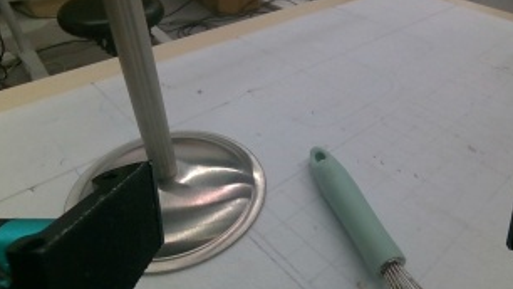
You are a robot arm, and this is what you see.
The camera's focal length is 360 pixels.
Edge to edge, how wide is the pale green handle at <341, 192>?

Maybe 2.2 cm.

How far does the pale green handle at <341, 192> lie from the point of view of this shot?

Around 25.8 cm.

